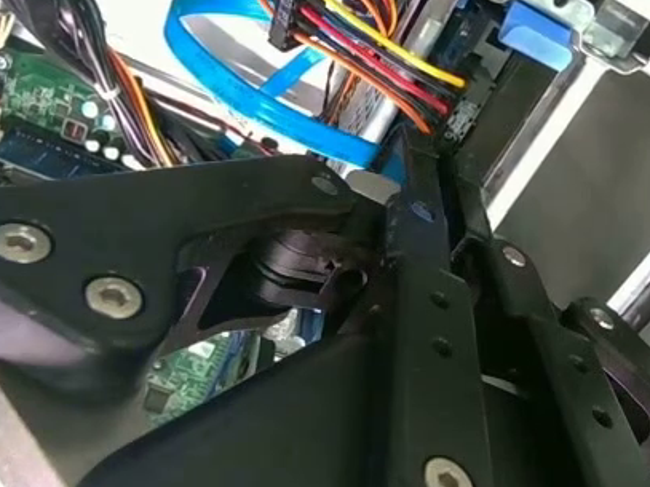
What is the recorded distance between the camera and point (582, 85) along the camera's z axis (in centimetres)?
14.8

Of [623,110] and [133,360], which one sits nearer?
[133,360]

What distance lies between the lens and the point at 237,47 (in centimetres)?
30.4

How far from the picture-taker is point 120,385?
0.072 m

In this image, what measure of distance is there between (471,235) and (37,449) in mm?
87

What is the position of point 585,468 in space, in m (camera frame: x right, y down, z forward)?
(0.030, 0.026, 0.072)

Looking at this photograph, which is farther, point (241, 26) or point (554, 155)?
point (241, 26)

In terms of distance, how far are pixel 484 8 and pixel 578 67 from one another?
1.07 inches

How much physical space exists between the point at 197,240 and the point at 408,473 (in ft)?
0.139

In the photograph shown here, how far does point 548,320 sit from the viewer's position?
0.107 metres

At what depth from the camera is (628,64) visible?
14.1 cm

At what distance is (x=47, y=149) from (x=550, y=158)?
9.25 inches

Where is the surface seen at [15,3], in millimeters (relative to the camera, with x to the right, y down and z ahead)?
(-89, -69, 187)

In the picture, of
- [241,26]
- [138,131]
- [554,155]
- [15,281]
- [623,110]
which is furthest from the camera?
[241,26]

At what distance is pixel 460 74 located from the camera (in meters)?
0.149

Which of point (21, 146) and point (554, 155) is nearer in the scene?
point (554, 155)

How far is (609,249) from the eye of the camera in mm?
203

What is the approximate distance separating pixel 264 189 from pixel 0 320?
45 millimetres

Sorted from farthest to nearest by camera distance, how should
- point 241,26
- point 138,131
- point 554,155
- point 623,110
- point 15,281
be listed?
point 241,26 > point 554,155 > point 138,131 > point 623,110 > point 15,281

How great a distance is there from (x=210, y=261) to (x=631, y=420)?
0.241ft

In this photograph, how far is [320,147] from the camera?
0.159 metres

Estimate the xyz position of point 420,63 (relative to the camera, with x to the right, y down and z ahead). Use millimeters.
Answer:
(23, -43, 146)

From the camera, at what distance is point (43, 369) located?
0.069m
